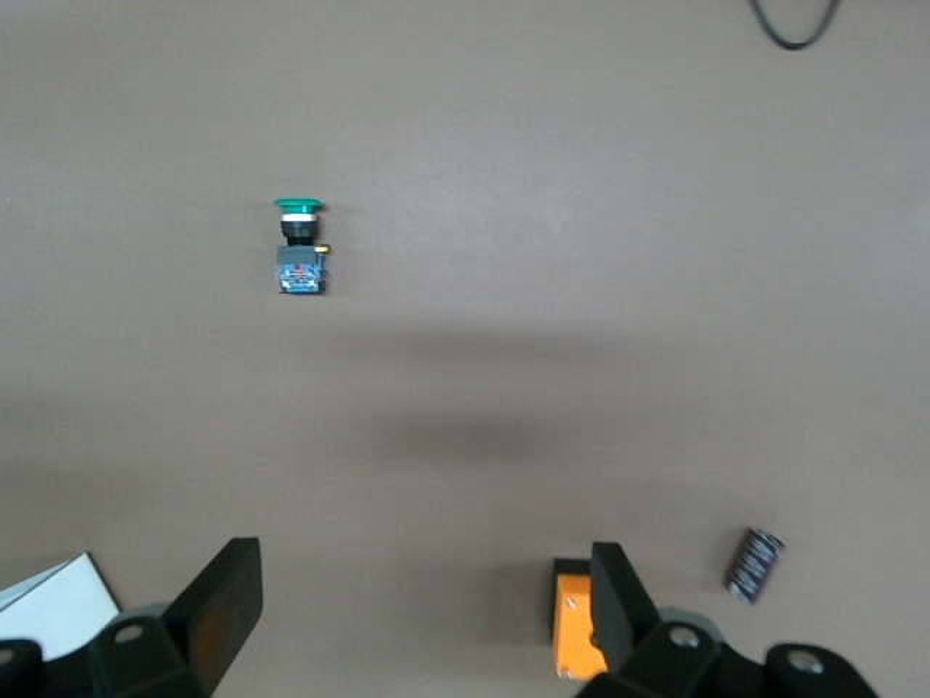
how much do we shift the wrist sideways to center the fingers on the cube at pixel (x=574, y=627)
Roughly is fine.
104 mm right
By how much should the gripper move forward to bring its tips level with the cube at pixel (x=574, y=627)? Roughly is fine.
roughly 289 mm
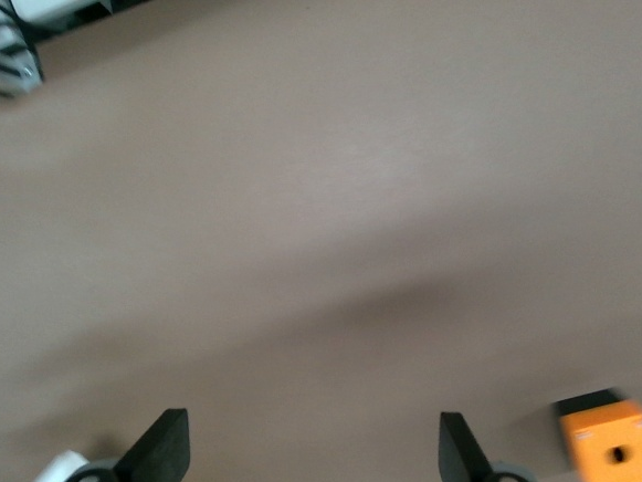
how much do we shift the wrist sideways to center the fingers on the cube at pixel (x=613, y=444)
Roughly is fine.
294 mm right
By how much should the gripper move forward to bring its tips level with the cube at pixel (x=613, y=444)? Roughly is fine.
roughly 262 mm
